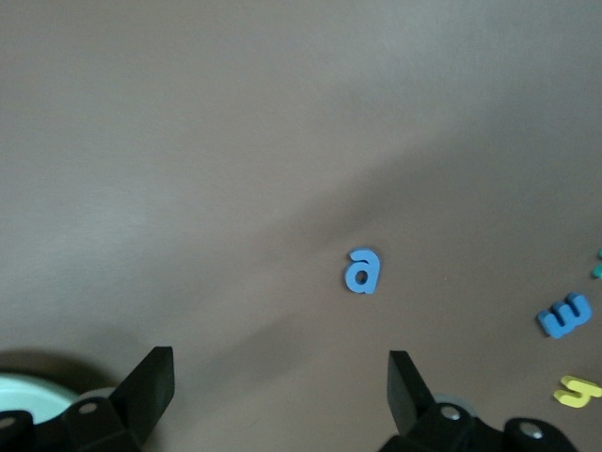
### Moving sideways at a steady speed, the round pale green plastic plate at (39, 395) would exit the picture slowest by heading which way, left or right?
right

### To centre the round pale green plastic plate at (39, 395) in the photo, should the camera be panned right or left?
left

